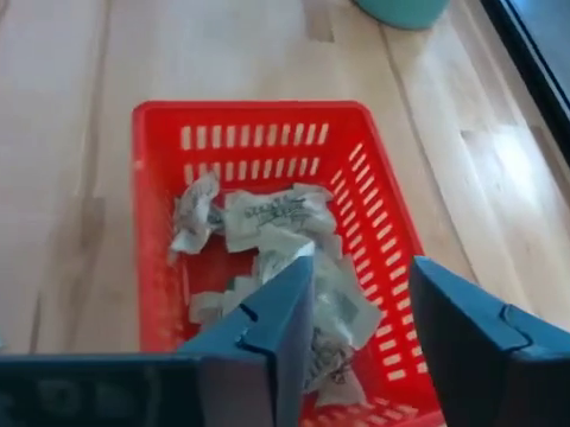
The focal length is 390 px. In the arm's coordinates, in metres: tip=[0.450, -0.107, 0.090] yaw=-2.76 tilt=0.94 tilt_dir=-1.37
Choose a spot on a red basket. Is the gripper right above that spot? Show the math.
Red basket: at (271, 144)
Spot straight below the gripper: (323, 333)
Gap right in the picture ~ -0.030 m
Gap up in the picture ~ 0.096 m
Picture right, in the arm's axes = (cos(yaw), sin(yaw)) = (cos(-2.76), sin(-2.76)) = (-0.928, -0.372)
Picture up, in the arm's axes = (-sin(yaw), cos(yaw)) = (0.372, -0.928)
Move = gap right * picture right + gap up * picture up = -0.030 * (-0.928, -0.372) + 0.096 * (0.372, -0.928) = (0.064, -0.078) m
Goal = tip + move = (0.450, -0.107) + (0.064, -0.078) = (0.514, -0.185) m
Distance to move = sqrt(0.064**2 + (-0.078)**2) = 0.101 m
Lined up (within 0.02 m)? 0.101 >= 0.02, so no
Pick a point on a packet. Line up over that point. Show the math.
Packet: at (292, 209)
Spot straight below the gripper: (323, 333)
Gap right in the picture ~ -0.016 m
Gap up in the picture ~ 0.060 m
Picture right, in the arm's axes = (cos(yaw), sin(yaw)) = (cos(-2.76), sin(-2.76)) = (-0.928, -0.372)
Picture up, in the arm's axes = (-sin(yaw), cos(yaw)) = (0.372, -0.928)
Move = gap right * picture right + gap up * picture up = -0.016 * (-0.928, -0.372) + 0.060 * (0.372, -0.928) = (0.037, -0.050) m
Goal = tip + move = (0.450, -0.107) + (0.037, -0.050) = (0.487, -0.157) m
Distance to move = sqrt(0.037**2 + (-0.050)**2) = 0.062 m
Lined up to begin with (within 0.02 m)? 0.062 >= 0.02, so no
